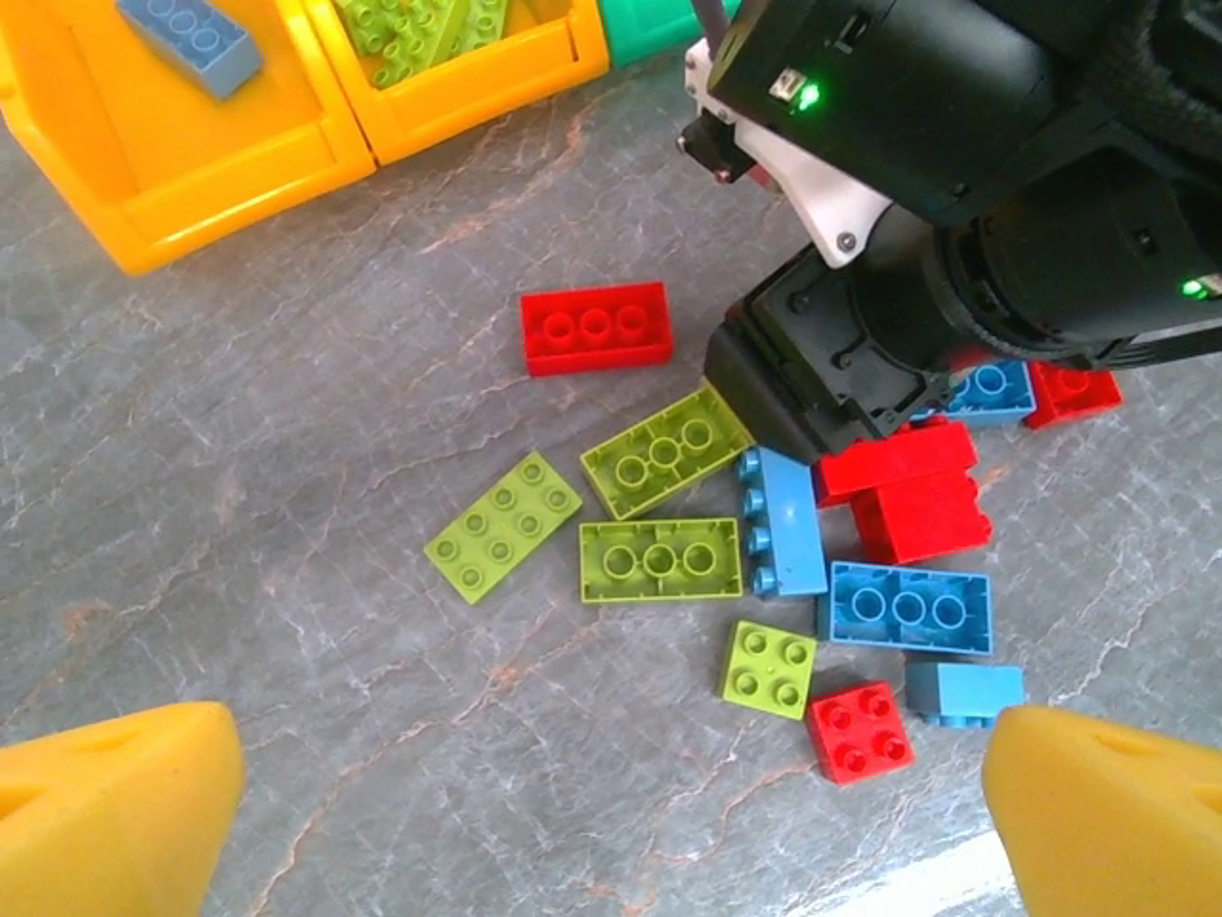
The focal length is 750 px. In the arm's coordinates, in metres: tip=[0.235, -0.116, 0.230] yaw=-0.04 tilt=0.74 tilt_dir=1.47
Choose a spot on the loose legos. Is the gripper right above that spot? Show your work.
Loose legos: pixel (661, 558)
Spot straight below the gripper: (590, 697)
Gap right in the image ≈ 0.030 m
Gap up in the image ≈ 0.054 m
Image right, in the arm's axes = (cos(yaw), sin(yaw)) = (cos(-0.04), sin(-0.04)) = (0.999, -0.040)
Image up, in the arm's axes = (-sin(yaw), cos(yaw)) = (0.040, 0.999)
Move = gap right * image right + gap up * image up = 0.030 * (0.999, -0.040) + 0.054 * (0.040, 0.999) = (0.032, 0.053) m
Target = tip + move = (0.235, -0.116) + (0.032, 0.053) = (0.267, -0.063) m
Length of the move = sqrt(0.032^2 + 0.053^2) = 0.062 m
Lined up (within 0.02 m)? 0.062 >= 0.02, so no
